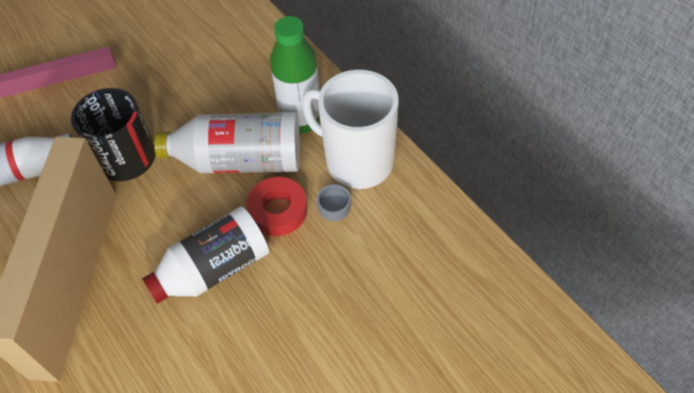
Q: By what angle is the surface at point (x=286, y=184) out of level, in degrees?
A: 0°
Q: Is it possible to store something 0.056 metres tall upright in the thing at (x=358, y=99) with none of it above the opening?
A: Yes
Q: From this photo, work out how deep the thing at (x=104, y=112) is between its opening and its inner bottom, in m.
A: 0.076 metres
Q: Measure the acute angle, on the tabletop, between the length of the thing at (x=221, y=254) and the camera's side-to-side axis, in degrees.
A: 34°
